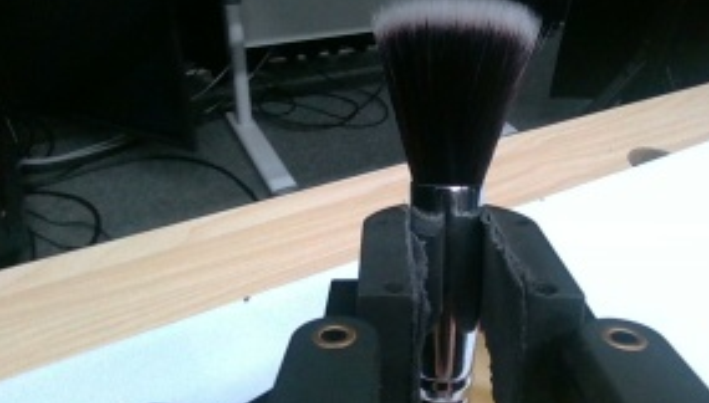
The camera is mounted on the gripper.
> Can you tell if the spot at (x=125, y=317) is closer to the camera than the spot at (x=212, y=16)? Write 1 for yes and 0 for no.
1
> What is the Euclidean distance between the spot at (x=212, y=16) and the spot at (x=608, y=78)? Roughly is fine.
Close to 4 feet.
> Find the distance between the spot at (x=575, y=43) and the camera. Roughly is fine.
About 5 feet.
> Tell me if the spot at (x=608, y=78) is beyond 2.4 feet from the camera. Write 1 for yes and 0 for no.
1
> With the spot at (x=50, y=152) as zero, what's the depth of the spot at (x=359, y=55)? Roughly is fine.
The spot at (x=359, y=55) sits 2 feet further back.
